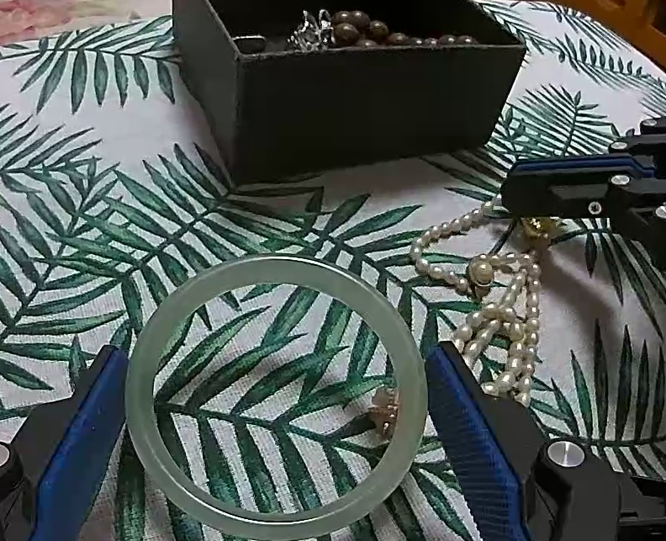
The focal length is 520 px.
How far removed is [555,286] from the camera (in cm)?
19.2

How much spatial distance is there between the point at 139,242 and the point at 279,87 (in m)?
0.072

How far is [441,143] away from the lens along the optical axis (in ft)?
0.735

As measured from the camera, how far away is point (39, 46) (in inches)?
9.21

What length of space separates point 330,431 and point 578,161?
0.444 ft

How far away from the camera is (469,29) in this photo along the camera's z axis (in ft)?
0.733

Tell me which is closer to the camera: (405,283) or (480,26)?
(405,283)

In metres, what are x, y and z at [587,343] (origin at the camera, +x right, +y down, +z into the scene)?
(0.096, 0.029, 0.177)

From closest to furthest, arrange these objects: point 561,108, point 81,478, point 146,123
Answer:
point 81,478 < point 146,123 < point 561,108

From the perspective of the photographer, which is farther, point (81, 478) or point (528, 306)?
point (528, 306)

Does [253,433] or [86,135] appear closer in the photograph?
[253,433]

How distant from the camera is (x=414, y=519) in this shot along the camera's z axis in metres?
0.130

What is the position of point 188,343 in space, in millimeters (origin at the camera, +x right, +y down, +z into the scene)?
(-43, 22, 151)

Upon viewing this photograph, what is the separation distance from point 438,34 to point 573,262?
0.133 meters

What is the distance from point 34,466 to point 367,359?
10.6 centimetres

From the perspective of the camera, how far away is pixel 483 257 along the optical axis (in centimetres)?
19.2

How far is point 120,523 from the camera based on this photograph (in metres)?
0.114

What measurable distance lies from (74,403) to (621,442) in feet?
0.548

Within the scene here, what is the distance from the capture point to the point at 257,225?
0.184 metres

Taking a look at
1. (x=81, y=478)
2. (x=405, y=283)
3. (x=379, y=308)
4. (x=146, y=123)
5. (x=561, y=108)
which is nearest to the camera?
(x=81, y=478)

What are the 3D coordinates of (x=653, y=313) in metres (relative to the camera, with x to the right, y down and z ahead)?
(0.139, 0.022, 0.193)

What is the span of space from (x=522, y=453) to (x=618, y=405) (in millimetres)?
108

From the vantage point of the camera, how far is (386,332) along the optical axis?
0.427 feet
